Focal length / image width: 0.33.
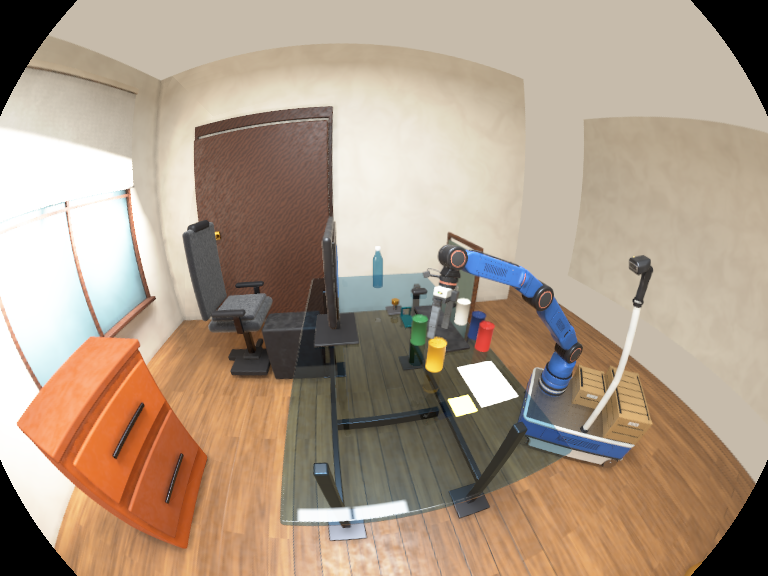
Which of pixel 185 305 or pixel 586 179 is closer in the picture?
pixel 185 305

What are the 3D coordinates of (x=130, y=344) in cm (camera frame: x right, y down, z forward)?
(-107.9, 24.0, 67.2)

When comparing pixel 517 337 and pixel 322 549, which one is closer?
pixel 322 549

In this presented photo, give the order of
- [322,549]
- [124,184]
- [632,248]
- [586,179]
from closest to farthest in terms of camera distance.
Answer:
[322,549]
[124,184]
[632,248]
[586,179]

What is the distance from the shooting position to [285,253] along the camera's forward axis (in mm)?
2368

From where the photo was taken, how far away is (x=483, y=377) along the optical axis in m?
0.875

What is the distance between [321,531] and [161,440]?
87.0cm

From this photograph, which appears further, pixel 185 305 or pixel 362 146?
pixel 185 305

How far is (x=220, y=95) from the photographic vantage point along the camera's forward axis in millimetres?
1667

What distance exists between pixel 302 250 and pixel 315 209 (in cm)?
42.4

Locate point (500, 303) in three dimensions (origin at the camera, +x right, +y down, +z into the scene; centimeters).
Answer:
(153.9, 20.5, 310.6)

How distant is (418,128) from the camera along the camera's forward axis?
2.208m

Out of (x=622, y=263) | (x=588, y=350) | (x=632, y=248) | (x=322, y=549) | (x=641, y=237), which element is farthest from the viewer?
(x=622, y=263)

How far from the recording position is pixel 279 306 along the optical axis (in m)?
2.572

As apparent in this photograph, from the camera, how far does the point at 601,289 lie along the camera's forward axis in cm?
338.2

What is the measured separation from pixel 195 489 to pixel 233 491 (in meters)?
0.234

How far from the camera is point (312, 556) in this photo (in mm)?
657

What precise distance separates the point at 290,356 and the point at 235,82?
2.711 m

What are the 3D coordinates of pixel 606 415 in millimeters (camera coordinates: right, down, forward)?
(1339, 768, 966)

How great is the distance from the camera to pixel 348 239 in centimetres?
255.3

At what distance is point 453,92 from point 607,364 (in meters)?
3.269

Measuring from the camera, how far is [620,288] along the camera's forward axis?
2953 millimetres

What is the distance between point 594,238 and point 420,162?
365.7 centimetres
